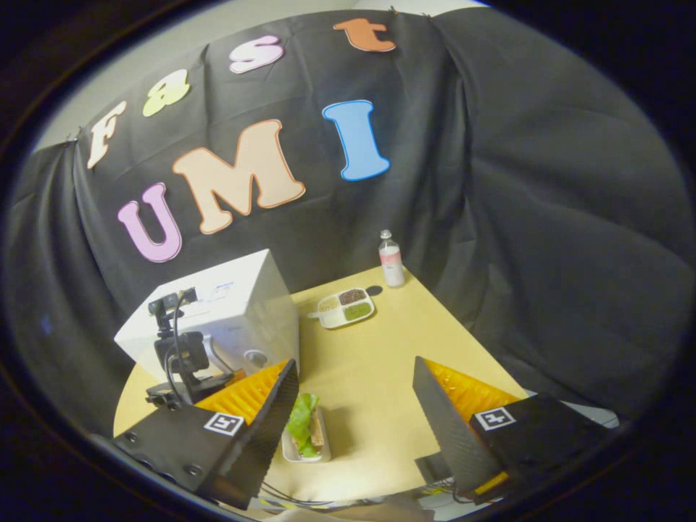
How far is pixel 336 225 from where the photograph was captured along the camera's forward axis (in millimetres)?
741

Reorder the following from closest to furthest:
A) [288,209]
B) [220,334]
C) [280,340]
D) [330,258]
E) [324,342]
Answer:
[220,334] → [280,340] → [324,342] → [288,209] → [330,258]

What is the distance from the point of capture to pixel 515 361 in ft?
2.316

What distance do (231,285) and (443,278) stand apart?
0.803 metres

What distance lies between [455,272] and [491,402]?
0.900m

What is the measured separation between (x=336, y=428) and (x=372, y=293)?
0.453 metres

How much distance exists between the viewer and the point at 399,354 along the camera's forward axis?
18.16 inches

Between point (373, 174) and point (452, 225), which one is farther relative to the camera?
point (452, 225)

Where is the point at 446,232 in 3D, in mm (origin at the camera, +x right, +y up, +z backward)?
(378, 128, -833)

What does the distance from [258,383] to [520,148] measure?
0.811m

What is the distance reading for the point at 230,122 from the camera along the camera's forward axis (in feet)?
1.700

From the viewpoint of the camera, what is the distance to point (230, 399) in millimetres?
83

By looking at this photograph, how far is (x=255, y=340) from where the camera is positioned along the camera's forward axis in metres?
0.362

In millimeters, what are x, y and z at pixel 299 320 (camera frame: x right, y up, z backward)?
(-145, -199, -652)

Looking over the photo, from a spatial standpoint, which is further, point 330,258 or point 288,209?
point 330,258

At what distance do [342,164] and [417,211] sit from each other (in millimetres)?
314

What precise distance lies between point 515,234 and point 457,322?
42.1 centimetres

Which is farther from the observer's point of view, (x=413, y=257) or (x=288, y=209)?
(x=413, y=257)

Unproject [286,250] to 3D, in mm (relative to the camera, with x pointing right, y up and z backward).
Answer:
(-201, 40, -743)

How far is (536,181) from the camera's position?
1.533 ft

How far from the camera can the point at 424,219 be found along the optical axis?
0.782 metres

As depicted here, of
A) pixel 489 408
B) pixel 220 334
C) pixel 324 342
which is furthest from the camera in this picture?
pixel 324 342

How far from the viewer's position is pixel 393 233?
78.0cm
